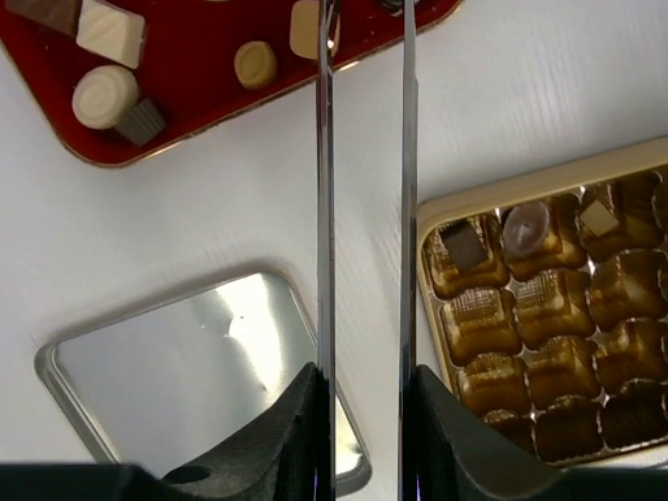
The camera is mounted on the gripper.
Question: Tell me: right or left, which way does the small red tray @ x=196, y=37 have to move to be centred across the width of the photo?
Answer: right

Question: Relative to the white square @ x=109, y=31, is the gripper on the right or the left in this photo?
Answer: right

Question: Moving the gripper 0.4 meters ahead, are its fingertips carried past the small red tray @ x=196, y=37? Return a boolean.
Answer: True

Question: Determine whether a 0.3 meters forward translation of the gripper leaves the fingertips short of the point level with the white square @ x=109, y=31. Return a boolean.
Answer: False

